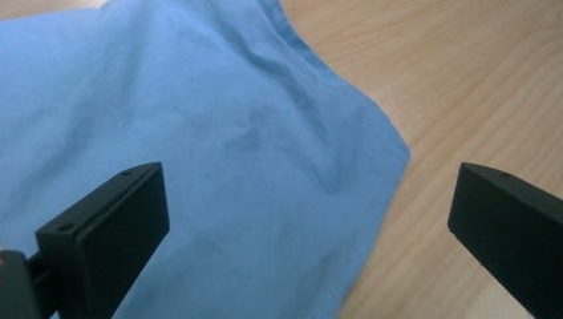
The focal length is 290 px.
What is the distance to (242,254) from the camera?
0.149 metres

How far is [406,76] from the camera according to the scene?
21.6 cm

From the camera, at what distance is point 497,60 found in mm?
227

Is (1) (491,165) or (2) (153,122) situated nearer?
(2) (153,122)

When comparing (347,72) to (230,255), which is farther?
(347,72)

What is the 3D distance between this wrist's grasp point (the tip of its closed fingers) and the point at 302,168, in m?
0.048

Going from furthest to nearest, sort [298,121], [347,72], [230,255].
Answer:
[347,72], [298,121], [230,255]

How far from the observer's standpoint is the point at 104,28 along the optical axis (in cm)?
17.6

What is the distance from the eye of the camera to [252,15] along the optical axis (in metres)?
0.195

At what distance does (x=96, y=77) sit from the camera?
0.163 metres

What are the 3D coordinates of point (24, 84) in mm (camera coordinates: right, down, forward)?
(-136, -40, 151)

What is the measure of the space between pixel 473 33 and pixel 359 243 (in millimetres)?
210

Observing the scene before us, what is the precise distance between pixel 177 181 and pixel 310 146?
0.244 ft

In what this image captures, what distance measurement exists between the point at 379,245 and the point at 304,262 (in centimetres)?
4.2

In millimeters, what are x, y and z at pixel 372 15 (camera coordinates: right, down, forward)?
(79, -125, 248)

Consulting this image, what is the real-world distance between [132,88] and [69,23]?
5.7 cm

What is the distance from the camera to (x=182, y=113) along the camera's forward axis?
167mm

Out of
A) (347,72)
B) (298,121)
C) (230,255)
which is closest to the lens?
(230,255)

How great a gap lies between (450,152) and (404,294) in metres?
0.096

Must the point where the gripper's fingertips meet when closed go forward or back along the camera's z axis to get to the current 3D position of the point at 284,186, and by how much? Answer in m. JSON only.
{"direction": "forward", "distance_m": 0.045}

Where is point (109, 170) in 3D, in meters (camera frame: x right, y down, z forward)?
(-0.088, 0.006, 0.147)

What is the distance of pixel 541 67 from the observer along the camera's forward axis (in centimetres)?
22.4

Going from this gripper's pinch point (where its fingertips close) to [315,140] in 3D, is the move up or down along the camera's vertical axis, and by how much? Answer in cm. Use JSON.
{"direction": "up", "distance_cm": 1.9}

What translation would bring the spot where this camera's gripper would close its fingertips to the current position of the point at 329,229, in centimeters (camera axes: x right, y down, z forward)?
(1.7, 3.1, 4.4)

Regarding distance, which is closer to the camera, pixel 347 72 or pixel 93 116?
pixel 93 116

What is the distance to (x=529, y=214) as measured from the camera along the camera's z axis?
0.065m
